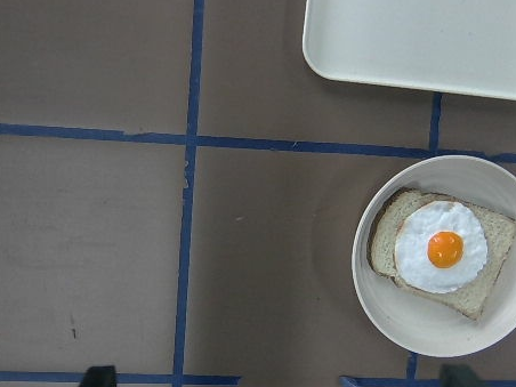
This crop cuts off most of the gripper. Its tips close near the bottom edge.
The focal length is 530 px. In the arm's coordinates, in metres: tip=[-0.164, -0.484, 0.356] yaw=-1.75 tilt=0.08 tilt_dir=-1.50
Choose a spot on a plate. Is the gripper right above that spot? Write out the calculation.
Plate: pixel (420, 324)
Going straight down, the gripper lands at: (216, 216)
Gap right in the image ≈ 0.206 m
Gap up in the image ≈ -0.114 m
Image right, in the arm's axes = (cos(yaw), sin(yaw)) = (cos(-1.75), sin(-1.75)) = (-0.178, -0.984)
Image up, in the arm's axes = (-sin(yaw), cos(yaw)) = (0.984, -0.178)
Move = gap right · image right + gap up · image up = 0.206 · (-0.178, -0.984) + (-0.114) · (0.984, -0.178) = (-0.149, -0.182) m
Goal = tip + move = (-0.164, -0.484) + (-0.149, -0.182) = (-0.313, -0.666) m
Length of the move = √((-0.149)² + (-0.182)²) = 0.235 m
Lined up (within 0.02 m)? 0.235 ≥ 0.02, so no
